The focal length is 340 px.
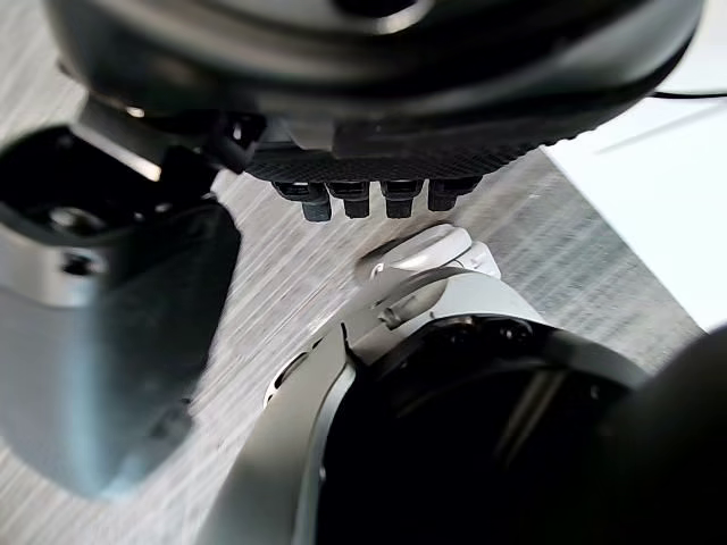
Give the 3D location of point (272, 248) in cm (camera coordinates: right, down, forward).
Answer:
(-17.1, -5.1, 59.6)

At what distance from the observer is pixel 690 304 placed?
50.3 centimetres

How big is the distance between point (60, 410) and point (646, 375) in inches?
5.29

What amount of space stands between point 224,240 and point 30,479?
1058 mm

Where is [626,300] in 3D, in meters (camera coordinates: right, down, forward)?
(0.423, 0.038, 0.570)

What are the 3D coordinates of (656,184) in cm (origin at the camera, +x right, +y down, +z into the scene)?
(32.0, -10.5, 38.5)

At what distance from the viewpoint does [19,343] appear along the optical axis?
5.9 centimetres

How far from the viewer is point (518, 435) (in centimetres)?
5.7

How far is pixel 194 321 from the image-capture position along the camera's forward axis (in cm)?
6.2

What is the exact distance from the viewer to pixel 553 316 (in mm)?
582

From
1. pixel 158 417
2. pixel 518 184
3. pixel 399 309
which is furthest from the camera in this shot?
pixel 518 184

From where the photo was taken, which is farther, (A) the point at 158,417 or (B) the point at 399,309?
(B) the point at 399,309

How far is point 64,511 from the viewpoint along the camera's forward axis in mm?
727

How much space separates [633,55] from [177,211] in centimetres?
6.6

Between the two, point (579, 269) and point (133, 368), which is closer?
point (133, 368)

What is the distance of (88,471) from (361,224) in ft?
1.71

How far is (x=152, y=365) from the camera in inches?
2.71

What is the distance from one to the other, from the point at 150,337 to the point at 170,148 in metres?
0.04

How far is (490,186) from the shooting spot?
541mm

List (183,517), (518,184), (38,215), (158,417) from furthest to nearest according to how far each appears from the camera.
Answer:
(183,517) > (518,184) > (158,417) > (38,215)

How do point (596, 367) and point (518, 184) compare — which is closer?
point (596, 367)

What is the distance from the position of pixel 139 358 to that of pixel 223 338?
615 millimetres

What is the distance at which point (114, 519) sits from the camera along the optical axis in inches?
28.48
